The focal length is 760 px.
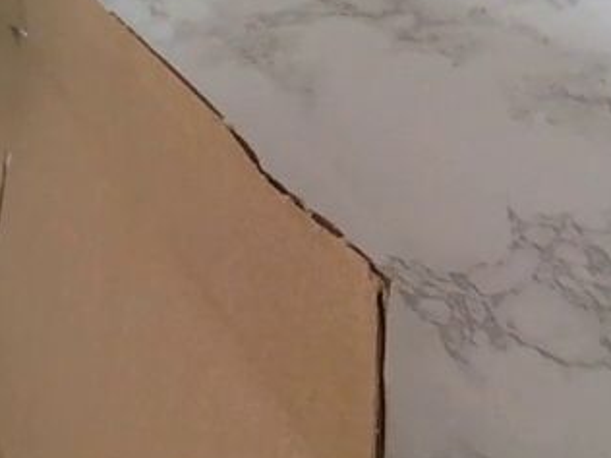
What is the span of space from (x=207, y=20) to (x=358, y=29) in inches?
4.89

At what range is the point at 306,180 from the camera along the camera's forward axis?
0.343 meters

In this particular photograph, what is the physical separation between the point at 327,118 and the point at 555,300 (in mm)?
155

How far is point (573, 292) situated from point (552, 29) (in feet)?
0.422

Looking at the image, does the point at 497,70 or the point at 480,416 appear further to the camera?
the point at 497,70

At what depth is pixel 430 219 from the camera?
292mm

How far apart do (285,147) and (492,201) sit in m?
0.117

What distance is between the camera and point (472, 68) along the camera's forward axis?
0.328m

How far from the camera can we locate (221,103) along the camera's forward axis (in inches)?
16.30

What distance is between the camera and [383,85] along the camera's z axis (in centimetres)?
35.3

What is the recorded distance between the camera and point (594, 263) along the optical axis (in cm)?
24.5

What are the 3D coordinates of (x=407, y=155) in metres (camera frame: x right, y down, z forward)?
(0.043, -0.031, 0.319)

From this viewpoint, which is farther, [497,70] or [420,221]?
[497,70]

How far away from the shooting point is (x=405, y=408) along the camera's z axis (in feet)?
0.824

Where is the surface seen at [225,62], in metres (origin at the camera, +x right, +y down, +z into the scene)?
(-0.044, -0.093, 0.435)

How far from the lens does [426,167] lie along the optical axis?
0.309 m

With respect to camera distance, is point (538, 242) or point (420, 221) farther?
point (420, 221)
